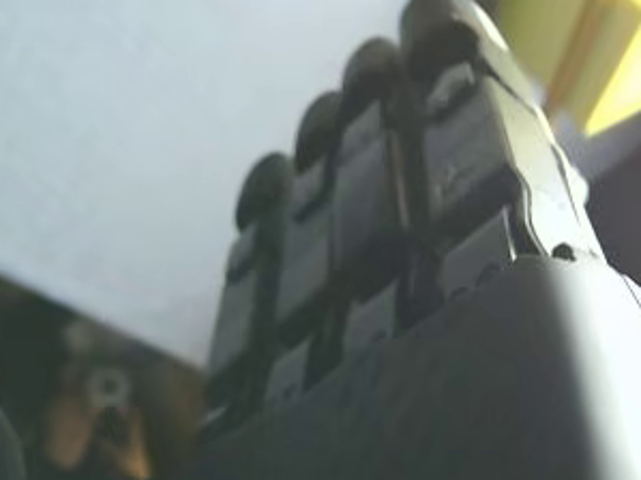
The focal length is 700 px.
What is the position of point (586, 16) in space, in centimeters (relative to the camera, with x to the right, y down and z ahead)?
(13.9, -11.7, 38.3)

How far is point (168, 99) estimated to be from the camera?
35.7cm

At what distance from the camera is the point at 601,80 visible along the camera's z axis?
1.302 feet

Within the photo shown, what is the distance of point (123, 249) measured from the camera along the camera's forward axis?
0.429 m

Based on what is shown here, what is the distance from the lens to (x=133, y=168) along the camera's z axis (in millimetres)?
381

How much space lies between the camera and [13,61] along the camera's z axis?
29.2 cm

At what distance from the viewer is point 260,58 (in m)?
0.372

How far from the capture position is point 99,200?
385 mm

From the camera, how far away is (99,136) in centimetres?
35.0

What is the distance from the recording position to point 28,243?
14.83 inches
